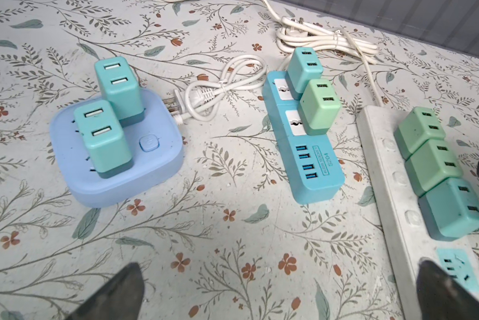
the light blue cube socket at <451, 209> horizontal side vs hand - Right
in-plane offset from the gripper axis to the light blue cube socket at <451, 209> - Right by 0.155 m, then down by 0.088 m
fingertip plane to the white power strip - 0.121 m
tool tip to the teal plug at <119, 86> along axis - 0.156 m
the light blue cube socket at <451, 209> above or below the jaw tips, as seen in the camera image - Above
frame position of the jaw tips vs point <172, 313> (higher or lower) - Higher
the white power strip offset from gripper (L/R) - Right by 0.127 m
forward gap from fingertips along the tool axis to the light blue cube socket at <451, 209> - 0.122 m
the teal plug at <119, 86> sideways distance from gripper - Left by 0.130 m
